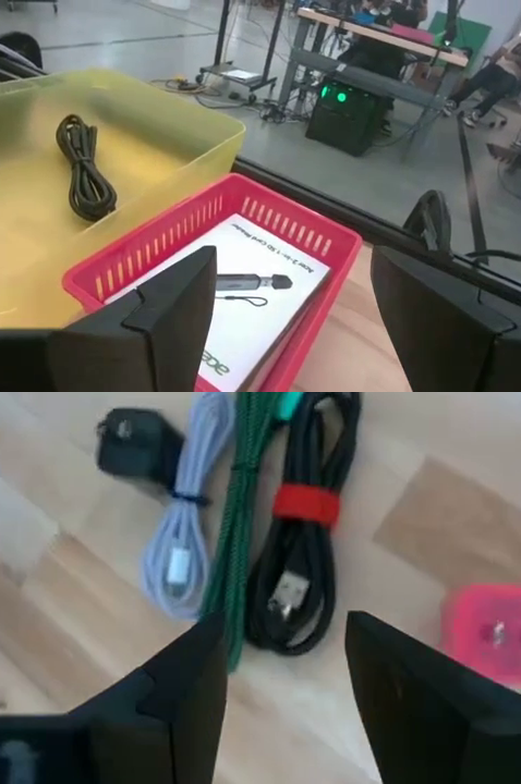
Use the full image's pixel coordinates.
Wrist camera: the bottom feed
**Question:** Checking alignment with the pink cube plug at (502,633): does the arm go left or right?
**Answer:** right

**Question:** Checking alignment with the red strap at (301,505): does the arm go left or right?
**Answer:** right

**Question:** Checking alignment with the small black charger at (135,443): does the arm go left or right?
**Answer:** left

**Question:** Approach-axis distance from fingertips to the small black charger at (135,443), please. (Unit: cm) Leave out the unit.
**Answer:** 11.4

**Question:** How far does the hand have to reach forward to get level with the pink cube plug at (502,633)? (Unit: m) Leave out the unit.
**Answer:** 0.039

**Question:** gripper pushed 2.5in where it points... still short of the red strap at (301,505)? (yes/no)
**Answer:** yes

